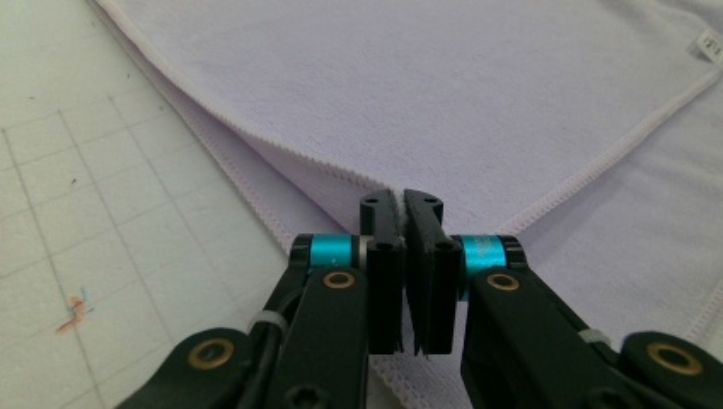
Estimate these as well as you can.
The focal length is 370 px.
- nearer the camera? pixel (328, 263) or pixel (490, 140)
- pixel (328, 263)
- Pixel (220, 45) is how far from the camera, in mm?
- 202 millimeters
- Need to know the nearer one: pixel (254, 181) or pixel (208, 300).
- pixel (208, 300)
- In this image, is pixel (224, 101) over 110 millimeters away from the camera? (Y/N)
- Y
